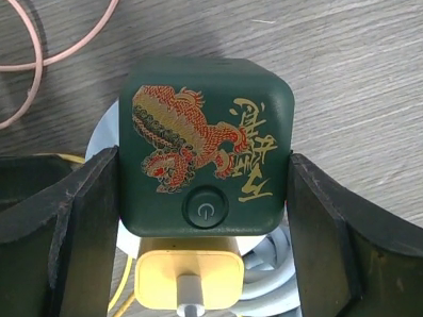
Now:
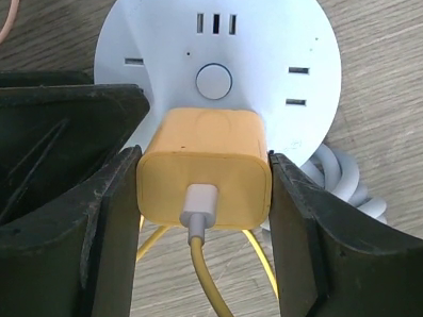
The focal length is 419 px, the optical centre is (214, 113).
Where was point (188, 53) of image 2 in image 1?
moved
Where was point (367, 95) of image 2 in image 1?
hidden
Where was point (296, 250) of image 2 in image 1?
on the gripper
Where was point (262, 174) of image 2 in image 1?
moved
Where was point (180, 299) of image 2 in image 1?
out of view
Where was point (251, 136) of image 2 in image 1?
moved
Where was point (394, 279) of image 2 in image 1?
on the gripper
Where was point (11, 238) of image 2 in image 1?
on the gripper
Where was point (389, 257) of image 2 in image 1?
on the gripper
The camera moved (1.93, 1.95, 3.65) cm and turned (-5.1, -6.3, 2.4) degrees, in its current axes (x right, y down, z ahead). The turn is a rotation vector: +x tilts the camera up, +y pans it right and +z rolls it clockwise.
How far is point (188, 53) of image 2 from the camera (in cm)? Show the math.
Match in image 1: it moved, so can't triangulate
Depth by eye ≈ 16.5 cm
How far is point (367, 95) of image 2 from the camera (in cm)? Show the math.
Match in image 1: hidden, so can't triangulate
Depth by eye ≈ 19.8 cm
